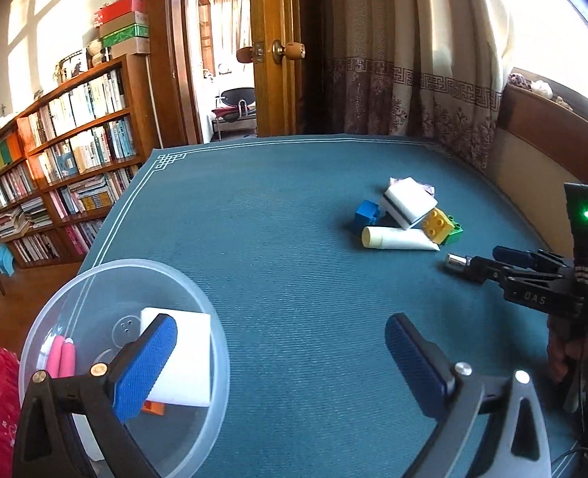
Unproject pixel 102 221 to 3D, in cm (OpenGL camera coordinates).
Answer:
(-112.6, 10.8, -115.5)

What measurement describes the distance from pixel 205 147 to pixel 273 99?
0.741 feet

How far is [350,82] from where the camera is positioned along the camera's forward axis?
65.1cm

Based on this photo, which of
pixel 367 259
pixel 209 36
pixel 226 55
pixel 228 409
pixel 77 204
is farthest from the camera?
pixel 226 55

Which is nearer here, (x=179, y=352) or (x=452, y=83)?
(x=179, y=352)

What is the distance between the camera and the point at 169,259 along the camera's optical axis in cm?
26.1

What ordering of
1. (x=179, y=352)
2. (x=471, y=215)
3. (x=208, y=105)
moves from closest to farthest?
(x=179, y=352)
(x=471, y=215)
(x=208, y=105)

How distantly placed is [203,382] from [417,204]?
0.27 meters

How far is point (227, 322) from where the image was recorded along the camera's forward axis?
0.20 meters

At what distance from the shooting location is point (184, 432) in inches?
4.98

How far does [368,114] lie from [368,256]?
0.62m

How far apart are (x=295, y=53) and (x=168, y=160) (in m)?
0.41

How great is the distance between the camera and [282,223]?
309mm

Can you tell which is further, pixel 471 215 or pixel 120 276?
pixel 471 215

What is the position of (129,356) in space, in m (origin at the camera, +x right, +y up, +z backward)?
(-0.058, -0.042, -0.067)

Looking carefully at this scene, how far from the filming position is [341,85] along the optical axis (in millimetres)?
723

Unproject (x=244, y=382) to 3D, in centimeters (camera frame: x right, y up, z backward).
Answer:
(-3.7, -10.9, -16.4)

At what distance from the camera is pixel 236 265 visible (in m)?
0.26

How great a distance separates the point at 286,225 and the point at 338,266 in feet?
0.29

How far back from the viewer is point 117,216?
0.33 m

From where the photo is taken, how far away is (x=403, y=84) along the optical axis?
0.54 metres

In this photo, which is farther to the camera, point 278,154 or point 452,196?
point 278,154

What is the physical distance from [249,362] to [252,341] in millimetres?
20
